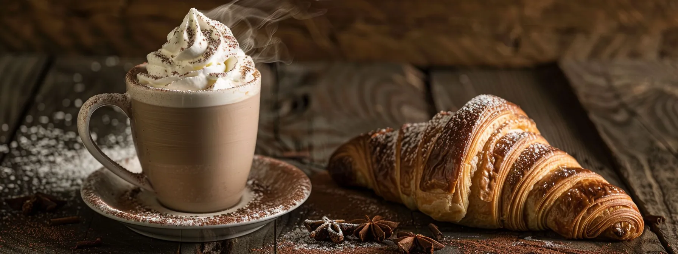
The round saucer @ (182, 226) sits 61.8 cm from the camera.
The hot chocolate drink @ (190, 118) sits 62.5 cm from the camera.
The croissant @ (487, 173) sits 66.3 cm from the camera.
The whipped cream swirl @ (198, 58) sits 62.8 cm from the camera.
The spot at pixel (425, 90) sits 99.3 cm from the camera.
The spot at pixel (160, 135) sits 63.5 cm from the camera.
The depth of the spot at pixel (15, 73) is 97.1 cm.
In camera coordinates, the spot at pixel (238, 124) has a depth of 64.4 cm.
